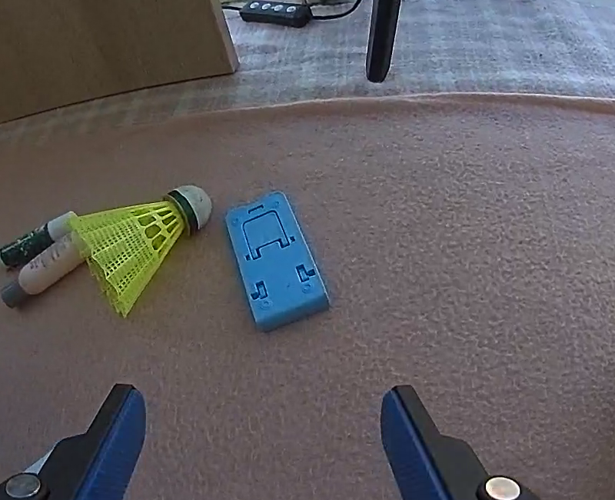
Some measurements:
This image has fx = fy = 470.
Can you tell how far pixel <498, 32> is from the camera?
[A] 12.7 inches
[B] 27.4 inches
A
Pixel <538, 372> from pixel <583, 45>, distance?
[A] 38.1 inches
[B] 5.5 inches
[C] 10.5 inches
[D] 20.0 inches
C
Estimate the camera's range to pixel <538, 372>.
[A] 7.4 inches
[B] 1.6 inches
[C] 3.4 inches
A
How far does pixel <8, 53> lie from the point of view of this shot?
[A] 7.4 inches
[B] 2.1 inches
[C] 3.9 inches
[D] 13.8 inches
D
